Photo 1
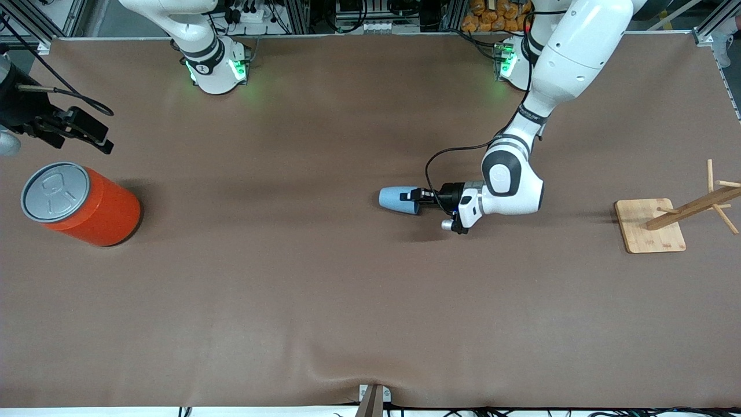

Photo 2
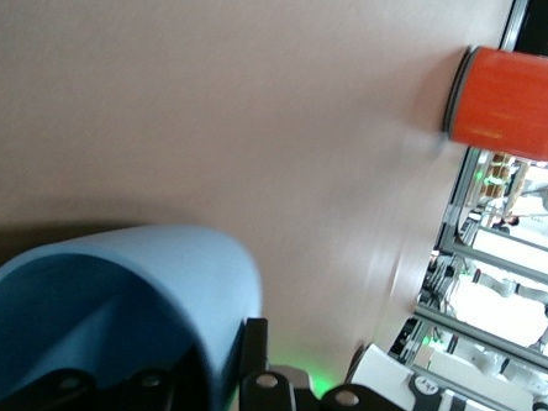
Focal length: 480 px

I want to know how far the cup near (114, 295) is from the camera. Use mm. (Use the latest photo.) About 195 mm from the camera.
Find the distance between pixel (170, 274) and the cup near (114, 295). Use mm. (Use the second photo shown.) About 74 mm apart.
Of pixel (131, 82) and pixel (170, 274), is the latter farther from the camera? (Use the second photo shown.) No
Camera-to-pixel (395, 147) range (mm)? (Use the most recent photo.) Around 585 mm.
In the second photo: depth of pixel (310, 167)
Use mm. The depth is 363 mm.
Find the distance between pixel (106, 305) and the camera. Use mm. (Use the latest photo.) Around 191 mm.
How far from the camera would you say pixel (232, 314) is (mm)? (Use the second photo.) It's about 150 mm away.
